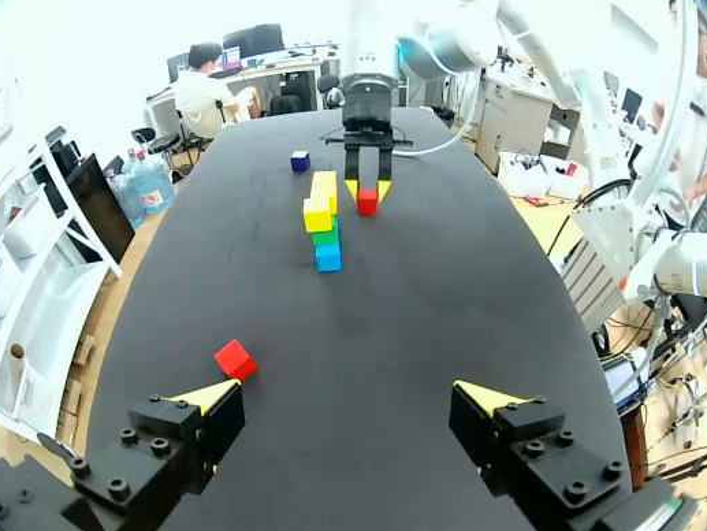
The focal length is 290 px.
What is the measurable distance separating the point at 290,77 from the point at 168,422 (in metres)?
2.738

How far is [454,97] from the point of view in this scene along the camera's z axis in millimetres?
2370

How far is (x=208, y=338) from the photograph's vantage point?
31.2cm

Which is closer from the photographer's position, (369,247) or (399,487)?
(399,487)

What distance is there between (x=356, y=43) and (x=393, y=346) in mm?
428

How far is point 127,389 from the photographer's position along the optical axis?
0.255 metres

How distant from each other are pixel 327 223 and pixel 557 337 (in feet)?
1.079

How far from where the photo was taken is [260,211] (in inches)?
18.77

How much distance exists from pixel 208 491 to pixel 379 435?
185mm

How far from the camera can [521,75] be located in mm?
1723

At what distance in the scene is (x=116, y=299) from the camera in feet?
4.219

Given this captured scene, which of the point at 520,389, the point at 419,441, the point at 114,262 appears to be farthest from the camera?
the point at 114,262

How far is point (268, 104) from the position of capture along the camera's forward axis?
254.0 cm

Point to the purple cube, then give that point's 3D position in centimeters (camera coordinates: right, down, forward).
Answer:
[301,160], at (-10.3, -21.1, 54.7)

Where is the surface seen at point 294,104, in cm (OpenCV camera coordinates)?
(-48.5, -136.7, 213.6)

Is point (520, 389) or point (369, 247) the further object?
point (369, 247)

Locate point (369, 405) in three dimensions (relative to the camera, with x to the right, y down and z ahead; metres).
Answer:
(0.017, 0.138, 0.261)

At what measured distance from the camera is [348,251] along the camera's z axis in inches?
16.00
